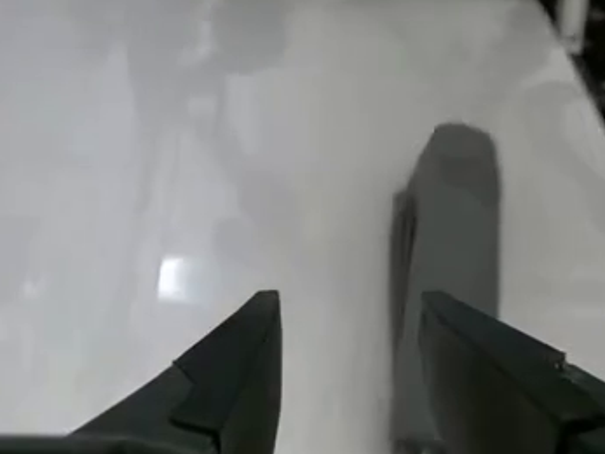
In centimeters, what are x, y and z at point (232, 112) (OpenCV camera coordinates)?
(-6.3, -10.4, 51.3)

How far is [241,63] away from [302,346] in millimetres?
306

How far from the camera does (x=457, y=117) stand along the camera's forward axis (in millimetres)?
549

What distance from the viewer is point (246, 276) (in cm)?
40.8

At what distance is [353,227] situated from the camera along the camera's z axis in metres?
0.45

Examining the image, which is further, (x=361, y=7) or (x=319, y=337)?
(x=361, y=7)

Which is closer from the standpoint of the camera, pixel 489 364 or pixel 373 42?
pixel 489 364

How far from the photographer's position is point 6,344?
354 millimetres

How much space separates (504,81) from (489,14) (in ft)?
0.42

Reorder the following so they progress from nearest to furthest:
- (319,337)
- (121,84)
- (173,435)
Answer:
(173,435) < (319,337) < (121,84)

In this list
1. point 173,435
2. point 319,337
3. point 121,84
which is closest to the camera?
point 173,435

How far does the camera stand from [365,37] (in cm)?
61.2

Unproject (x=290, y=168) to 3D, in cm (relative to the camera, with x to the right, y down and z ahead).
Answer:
(-1.0, -5.0, 48.0)

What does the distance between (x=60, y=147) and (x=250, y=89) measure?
17.9 centimetres

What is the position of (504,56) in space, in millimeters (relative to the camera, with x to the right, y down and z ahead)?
(223, -188, 624)

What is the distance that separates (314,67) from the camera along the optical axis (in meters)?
0.57

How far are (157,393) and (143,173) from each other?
0.41m

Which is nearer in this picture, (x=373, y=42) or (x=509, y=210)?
(x=509, y=210)

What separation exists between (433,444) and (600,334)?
177 millimetres

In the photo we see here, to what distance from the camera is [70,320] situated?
1.214 feet

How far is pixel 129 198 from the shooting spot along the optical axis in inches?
17.27

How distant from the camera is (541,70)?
0.61 metres

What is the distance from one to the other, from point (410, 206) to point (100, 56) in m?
0.33
